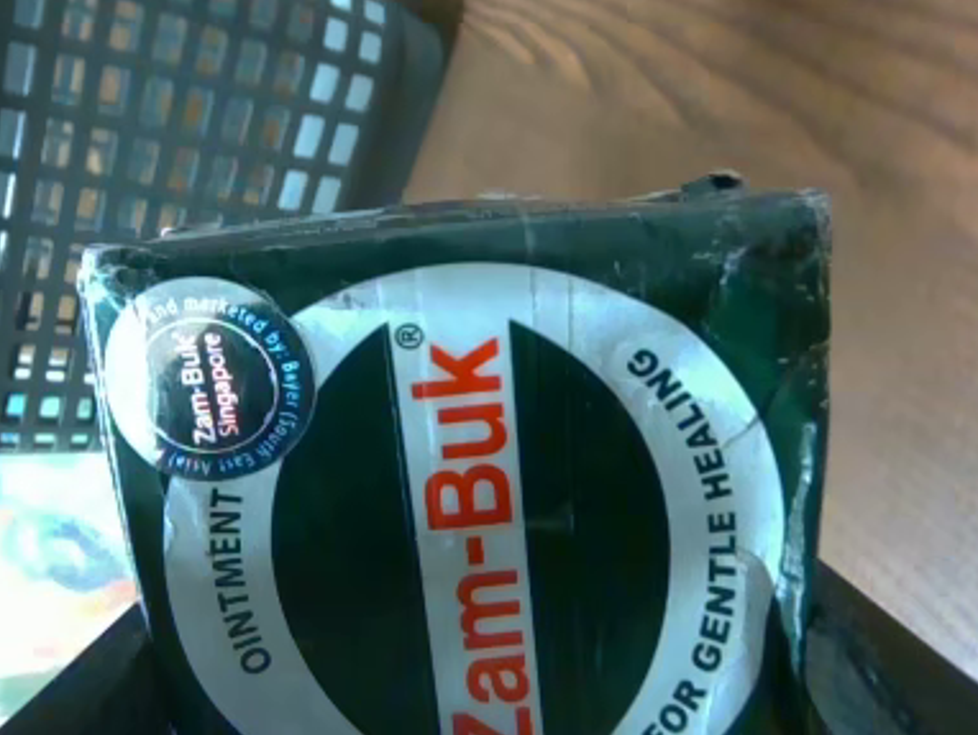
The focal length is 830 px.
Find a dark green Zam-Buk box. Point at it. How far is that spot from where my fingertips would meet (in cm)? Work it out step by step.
Where the fingertips would meet: pixel (454, 621), depth ≈ 9.5 cm
Dark green Zam-Buk box: pixel (467, 408), depth ≈ 6.9 cm
Forward = object depth − fingertip depth = 6.9 − 9.5 = -2.6 cm
Right of the fingertips ≈ 0.1 cm
Down from the fingertips ≈ -2.7 cm
Distance = √(forward² + right² + down²) = √((-2.6)² + 0.1² + (-2.7)²) = 3.7 cm
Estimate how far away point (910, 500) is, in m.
0.201
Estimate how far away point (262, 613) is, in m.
0.071
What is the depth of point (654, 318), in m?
0.067
